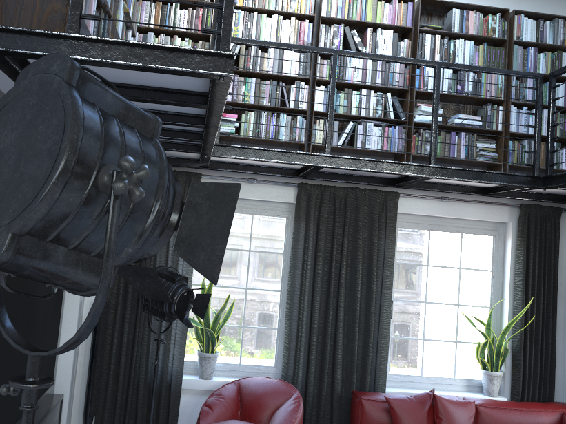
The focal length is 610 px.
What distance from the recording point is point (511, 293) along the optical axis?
229 inches

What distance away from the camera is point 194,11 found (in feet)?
17.1

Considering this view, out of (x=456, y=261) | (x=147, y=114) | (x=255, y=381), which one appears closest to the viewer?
(x=147, y=114)

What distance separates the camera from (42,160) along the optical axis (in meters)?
0.93

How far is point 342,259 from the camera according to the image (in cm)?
545

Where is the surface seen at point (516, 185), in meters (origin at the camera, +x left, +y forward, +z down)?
(-1.82, 4.85, -0.21)

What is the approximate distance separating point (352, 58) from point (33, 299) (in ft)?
10.9

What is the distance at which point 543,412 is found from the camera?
212 inches

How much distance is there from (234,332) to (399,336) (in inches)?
60.6

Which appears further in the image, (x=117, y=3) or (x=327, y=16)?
(x=327, y=16)

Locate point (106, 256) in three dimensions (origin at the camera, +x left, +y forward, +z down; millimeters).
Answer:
(274, 942, 69)

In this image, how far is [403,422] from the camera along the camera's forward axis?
5000mm

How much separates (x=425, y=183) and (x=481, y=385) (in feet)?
6.41

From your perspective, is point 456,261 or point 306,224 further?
point 456,261

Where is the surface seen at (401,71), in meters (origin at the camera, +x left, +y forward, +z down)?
(-1.06, 5.47, -1.26)

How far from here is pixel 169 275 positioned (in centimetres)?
458

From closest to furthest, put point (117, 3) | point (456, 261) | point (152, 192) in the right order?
point (152, 192) → point (117, 3) → point (456, 261)

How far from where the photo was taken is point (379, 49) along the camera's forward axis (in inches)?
214

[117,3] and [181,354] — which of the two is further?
[181,354]

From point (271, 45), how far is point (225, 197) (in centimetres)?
362

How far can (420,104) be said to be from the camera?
5.50 m

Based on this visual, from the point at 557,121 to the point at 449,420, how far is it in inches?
112

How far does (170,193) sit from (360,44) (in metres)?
4.64
